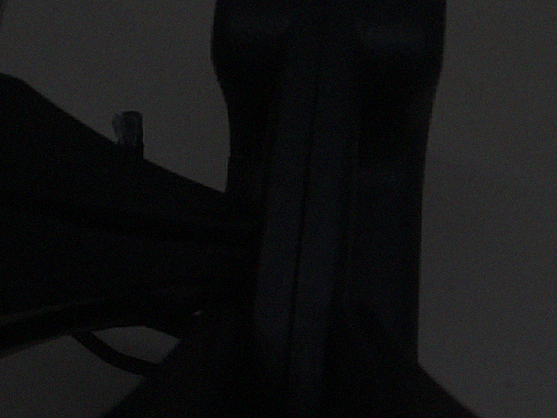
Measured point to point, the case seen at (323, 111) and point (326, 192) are 0.021 meters apart.
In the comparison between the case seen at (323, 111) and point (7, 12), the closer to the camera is the case seen at (323, 111).
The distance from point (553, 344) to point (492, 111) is 0.133 meters.
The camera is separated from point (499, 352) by 0.334 meters.
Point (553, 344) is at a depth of 0.333 meters.
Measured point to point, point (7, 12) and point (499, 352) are 0.363 meters apart.
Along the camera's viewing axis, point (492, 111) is 0.373 meters out.
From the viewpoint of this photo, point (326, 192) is 0.132 meters away.
